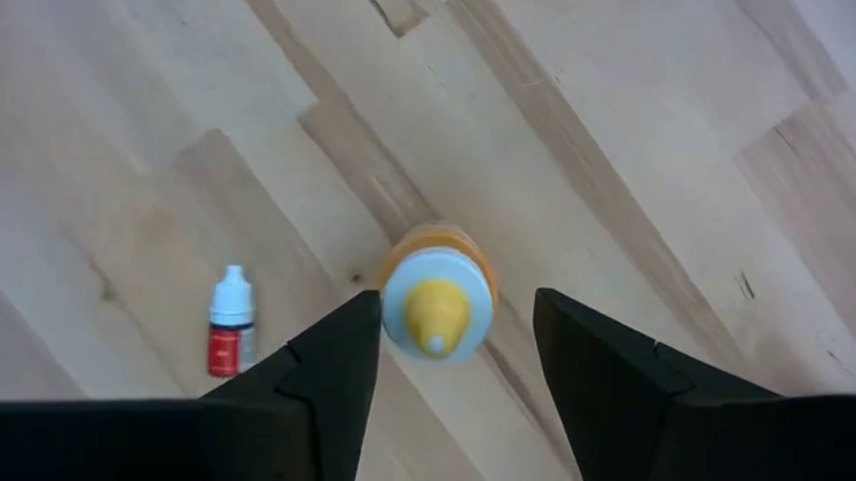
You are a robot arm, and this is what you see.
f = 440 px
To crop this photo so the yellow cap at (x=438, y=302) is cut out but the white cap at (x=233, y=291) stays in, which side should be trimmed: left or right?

right

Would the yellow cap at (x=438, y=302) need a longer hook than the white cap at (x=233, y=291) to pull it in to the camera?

no

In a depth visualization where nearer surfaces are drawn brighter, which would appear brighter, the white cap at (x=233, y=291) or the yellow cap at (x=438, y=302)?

the yellow cap

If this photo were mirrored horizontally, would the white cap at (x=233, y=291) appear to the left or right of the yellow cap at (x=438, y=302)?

right

